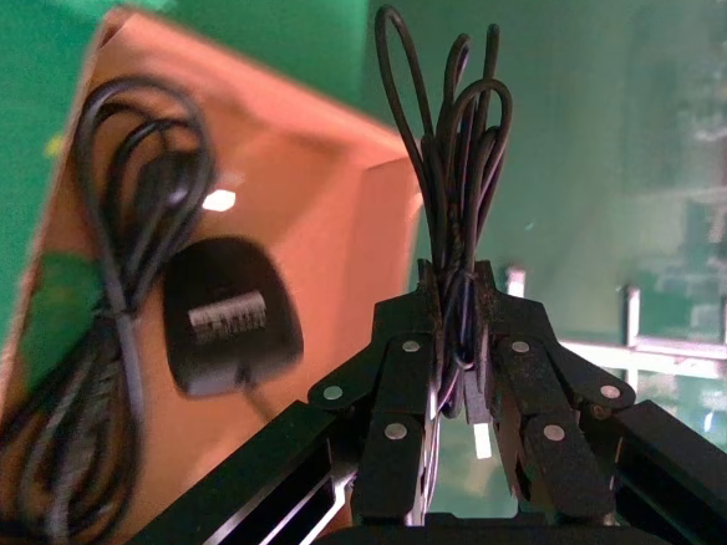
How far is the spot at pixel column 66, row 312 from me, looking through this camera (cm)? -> 26.3 cm
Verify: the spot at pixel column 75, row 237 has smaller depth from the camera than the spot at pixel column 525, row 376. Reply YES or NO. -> NO
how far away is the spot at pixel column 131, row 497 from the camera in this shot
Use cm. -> 27.7 cm
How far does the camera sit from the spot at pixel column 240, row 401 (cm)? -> 32.3 cm
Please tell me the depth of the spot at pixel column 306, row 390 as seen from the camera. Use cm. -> 35.1 cm
